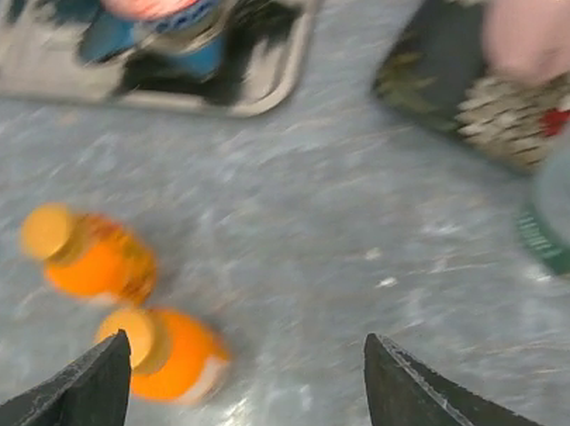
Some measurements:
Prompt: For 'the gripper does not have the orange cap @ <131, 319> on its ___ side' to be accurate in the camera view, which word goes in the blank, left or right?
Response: Right.

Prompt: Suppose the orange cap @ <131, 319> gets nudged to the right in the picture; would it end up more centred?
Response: Yes.

